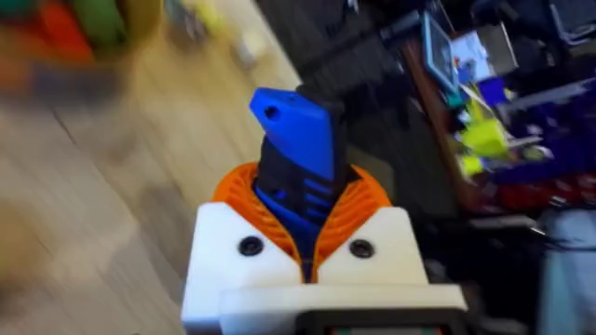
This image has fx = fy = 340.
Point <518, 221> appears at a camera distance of 195.1 centimeters.
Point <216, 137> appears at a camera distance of 37.6 centimeters.
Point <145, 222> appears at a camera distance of 29.6 centimeters.
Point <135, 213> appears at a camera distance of 29.1 centimeters.
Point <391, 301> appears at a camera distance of 9.6 centimeters.
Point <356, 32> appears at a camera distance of 261.2 centimeters.
